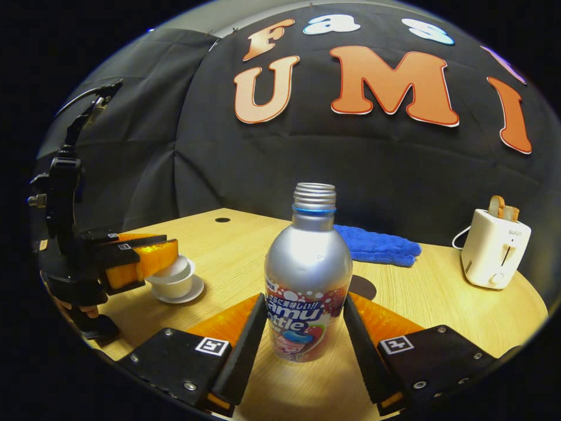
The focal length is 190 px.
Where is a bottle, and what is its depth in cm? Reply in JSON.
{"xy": [307, 259], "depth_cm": 10.8}
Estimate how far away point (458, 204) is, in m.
0.38
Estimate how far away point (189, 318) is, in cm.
18.4
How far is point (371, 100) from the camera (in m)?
0.39
